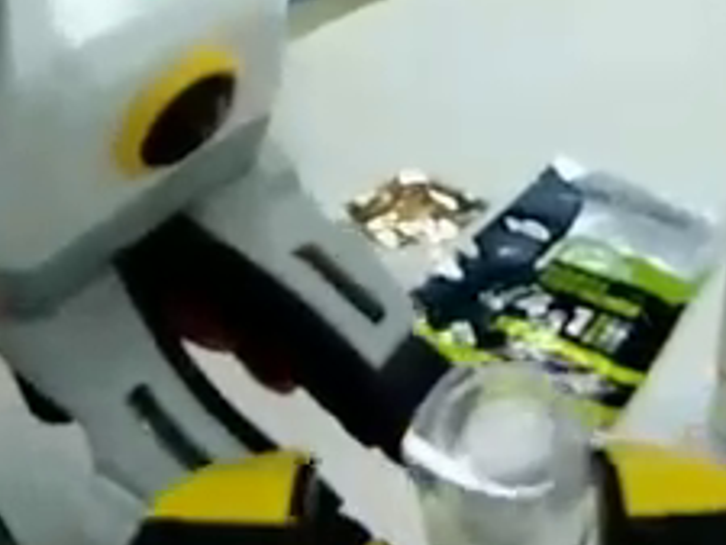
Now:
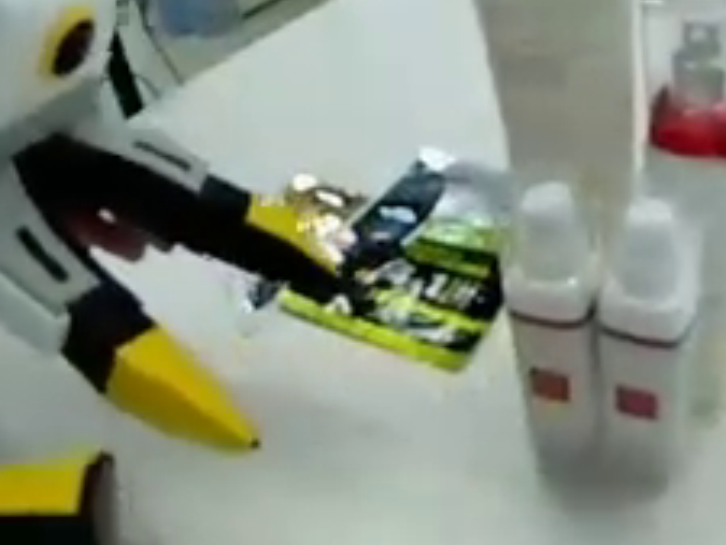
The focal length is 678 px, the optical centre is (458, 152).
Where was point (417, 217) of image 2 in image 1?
[552, 235]
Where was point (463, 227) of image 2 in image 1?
[607, 253]
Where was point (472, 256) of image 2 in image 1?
[619, 289]
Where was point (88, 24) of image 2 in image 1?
moved
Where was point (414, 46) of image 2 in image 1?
[529, 39]
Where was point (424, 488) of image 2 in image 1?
out of view
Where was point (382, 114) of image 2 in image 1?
[499, 109]
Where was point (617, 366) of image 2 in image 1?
out of view
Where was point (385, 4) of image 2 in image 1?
out of view
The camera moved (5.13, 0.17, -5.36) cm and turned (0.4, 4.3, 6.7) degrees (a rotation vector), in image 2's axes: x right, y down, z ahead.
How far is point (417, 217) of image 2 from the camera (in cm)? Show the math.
In image 1: (552, 235)
Lens distortion: small
With the camera's turn undone = (552, 235) rotated by (-0.4, -4.3, -6.7) degrees = (510, 231)
Disparity in x = 510 - 417 = 93 px
Pixels from centre = 510 - 458 = 52 px
Depth = (focal length * move right - pixels from centre * move ahead) / disparity = (678 * 5.13 - 52 * (-5.36)) / 93 = (3478.14 - (-278.72)) / 93 = 3756.86 / 93 = 40.4 cm
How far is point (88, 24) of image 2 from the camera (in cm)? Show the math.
In image 1: it moved, so can't triangulate
Depth by eye: about 19.8 cm
